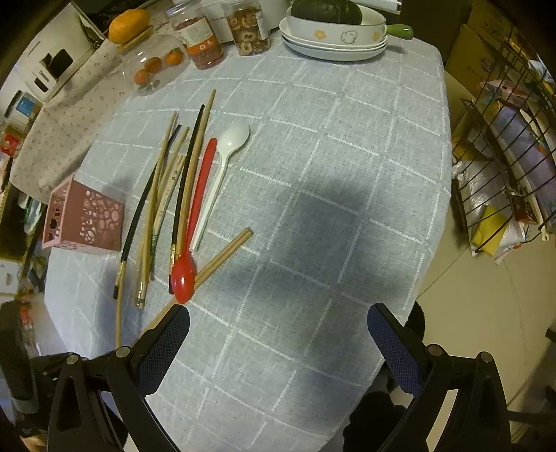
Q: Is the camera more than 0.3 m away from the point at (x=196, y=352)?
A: no
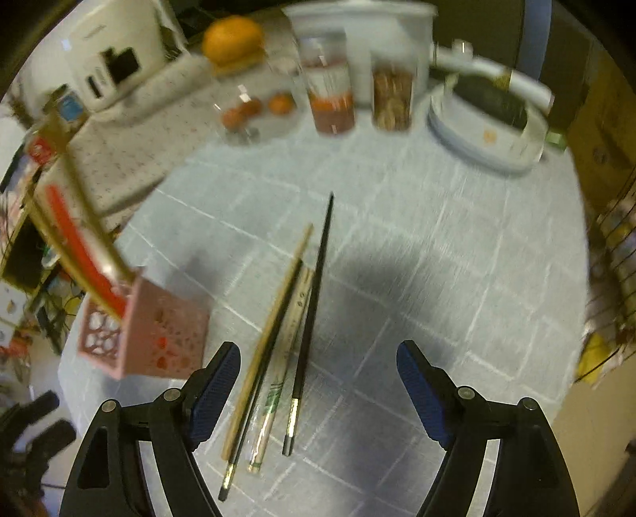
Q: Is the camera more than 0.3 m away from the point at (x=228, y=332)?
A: no
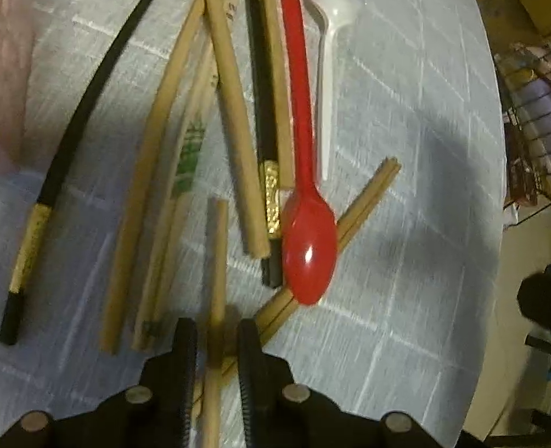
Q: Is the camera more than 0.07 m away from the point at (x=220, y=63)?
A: yes
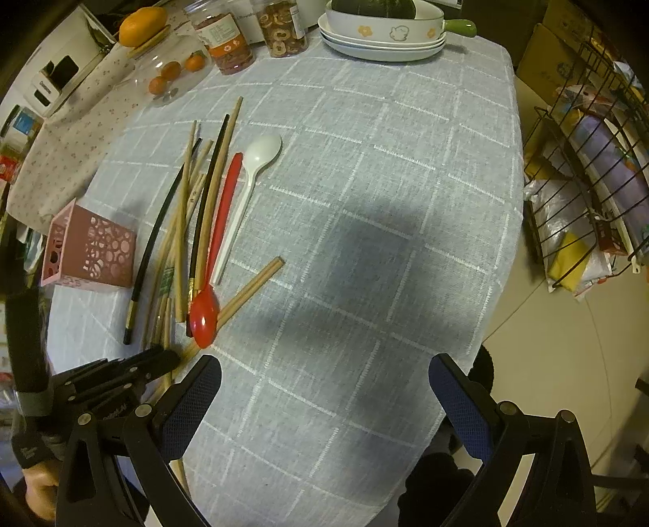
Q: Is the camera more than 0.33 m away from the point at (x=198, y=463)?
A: no
